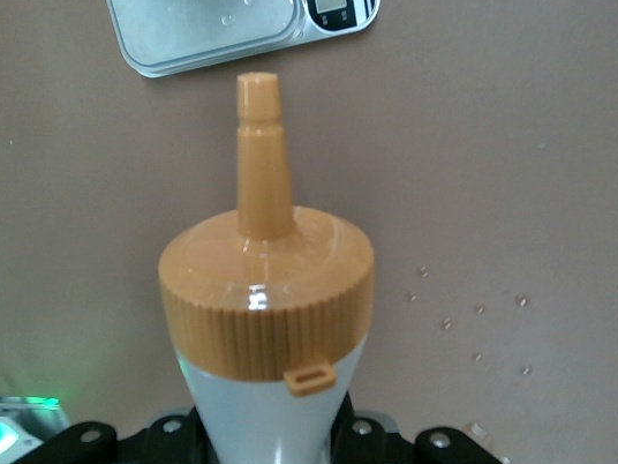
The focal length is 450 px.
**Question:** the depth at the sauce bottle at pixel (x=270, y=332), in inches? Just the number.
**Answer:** 4

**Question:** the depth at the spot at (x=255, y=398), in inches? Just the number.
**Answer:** 4

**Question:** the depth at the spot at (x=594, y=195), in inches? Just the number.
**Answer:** 13

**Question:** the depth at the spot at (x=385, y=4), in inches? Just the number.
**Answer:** 13

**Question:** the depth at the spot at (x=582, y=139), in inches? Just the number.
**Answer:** 13

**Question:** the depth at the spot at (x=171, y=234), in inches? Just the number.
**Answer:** 17

